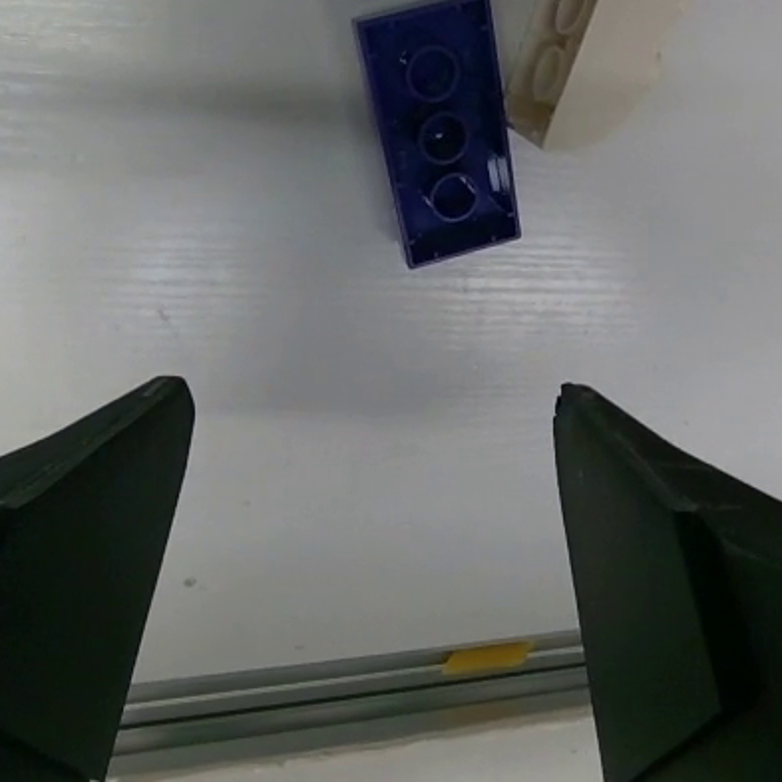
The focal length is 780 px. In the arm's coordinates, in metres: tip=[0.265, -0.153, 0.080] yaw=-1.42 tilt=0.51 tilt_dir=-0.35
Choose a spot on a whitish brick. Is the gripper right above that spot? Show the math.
Whitish brick: pixel (593, 42)
Where the gripper would land: (306, 264)
Error right in the image: about 0.061 m
Error up in the image: about 0.060 m
Image right, in the arm's axes = (cos(yaw), sin(yaw)) = (cos(-1.42), sin(-1.42)) = (0.150, -0.989)
Image up, in the arm's axes = (-sin(yaw), cos(yaw)) = (0.989, 0.150)
Move = error right * image right + error up * image up = 0.061 * (0.150, -0.989) + 0.060 * (0.989, 0.150) = (0.068, -0.051) m
New position = tip + move = (0.265, -0.153) + (0.068, -0.051) = (0.333, -0.204) m
Distance to move = sqrt(0.068^2 + (-0.051)^2) = 0.085 m
Lined up (within 0.02 m)? 0.085 >= 0.02, so no
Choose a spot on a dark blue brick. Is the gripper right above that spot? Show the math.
Dark blue brick: pixel (438, 126)
Where the gripper would land: (306, 264)
Error right in the image: about 0.033 m
Error up in the image: about 0.037 m
Image right, in the arm's axes = (cos(yaw), sin(yaw)) = (cos(-1.42), sin(-1.42)) = (0.150, -0.989)
Image up, in the arm's axes = (-sin(yaw), cos(yaw)) = (0.989, 0.150)
Move = error right * image right + error up * image up = 0.033 * (0.150, -0.989) + 0.037 * (0.989, 0.150) = (0.042, -0.027) m
New position = tip + move = (0.265, -0.153) + (0.042, -0.027) = (0.307, -0.180) m
Distance to move = sqrt(0.042^2 + (-0.027)^2) = 0.050 m
Lined up (within 0.02 m)? 0.050 >= 0.02, so no
